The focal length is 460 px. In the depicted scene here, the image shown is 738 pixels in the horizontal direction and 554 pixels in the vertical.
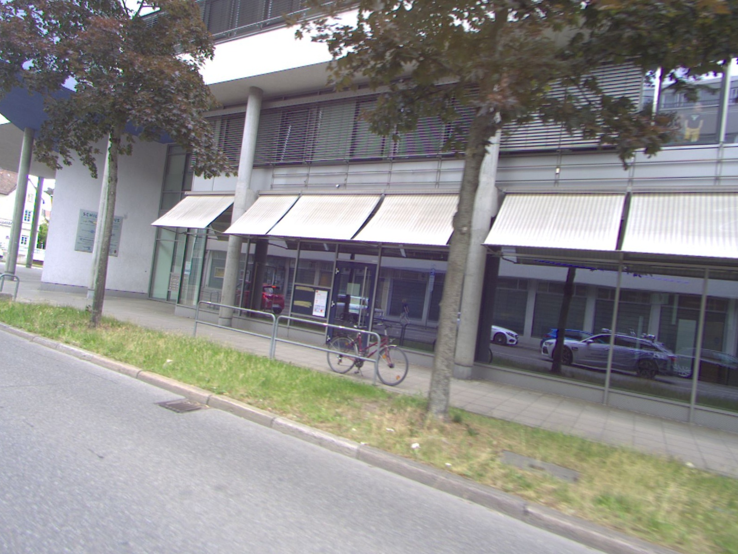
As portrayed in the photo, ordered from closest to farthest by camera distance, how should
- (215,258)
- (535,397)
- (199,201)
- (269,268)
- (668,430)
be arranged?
(668,430) < (535,397) < (199,201) < (215,258) < (269,268)

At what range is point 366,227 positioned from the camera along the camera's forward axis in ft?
42.5

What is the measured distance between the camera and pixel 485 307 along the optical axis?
10588mm

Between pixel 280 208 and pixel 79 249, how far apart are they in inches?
467

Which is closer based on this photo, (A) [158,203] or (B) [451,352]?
(B) [451,352]

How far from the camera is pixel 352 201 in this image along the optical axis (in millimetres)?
11970

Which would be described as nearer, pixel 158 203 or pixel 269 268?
pixel 269 268

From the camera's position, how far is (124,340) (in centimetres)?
817

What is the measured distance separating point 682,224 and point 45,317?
12.0 metres

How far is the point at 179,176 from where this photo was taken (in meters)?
22.4

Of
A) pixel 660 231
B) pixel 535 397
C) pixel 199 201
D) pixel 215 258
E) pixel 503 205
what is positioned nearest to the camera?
pixel 660 231

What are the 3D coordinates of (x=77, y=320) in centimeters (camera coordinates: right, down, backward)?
(-639, 92, -990)

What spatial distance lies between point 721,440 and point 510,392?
330 cm

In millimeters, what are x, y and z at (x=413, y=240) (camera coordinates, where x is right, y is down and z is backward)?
(969, -748, -9855)

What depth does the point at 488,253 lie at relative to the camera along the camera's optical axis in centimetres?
1034

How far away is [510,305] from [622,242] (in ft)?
35.2

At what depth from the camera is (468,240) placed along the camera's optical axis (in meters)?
5.55

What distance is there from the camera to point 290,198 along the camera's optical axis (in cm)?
1315

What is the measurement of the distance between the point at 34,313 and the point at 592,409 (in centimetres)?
1152

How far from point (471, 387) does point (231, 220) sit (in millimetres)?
8556

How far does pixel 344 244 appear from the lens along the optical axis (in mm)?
12363

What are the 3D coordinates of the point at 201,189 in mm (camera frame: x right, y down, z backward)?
(-5738, -2893, -15626)

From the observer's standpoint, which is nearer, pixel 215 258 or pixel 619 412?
pixel 619 412
